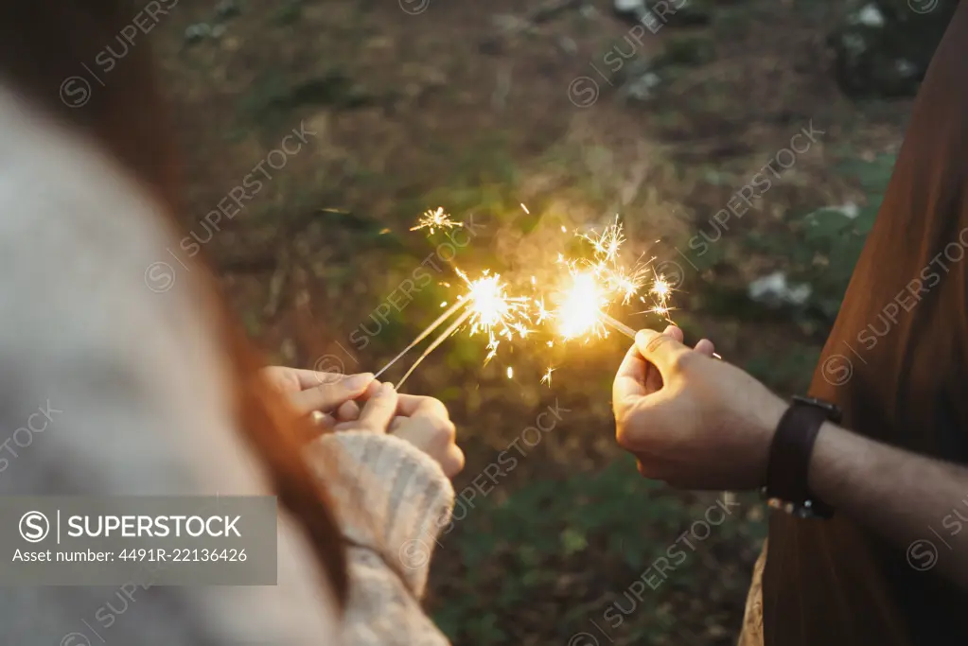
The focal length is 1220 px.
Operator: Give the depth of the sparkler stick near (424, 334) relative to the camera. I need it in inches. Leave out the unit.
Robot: 31.6
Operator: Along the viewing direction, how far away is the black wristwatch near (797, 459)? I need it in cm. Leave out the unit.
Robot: 67.9
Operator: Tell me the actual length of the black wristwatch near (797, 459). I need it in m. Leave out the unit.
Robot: 0.065
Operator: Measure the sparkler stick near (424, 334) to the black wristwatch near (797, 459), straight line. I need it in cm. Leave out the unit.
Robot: 25.7
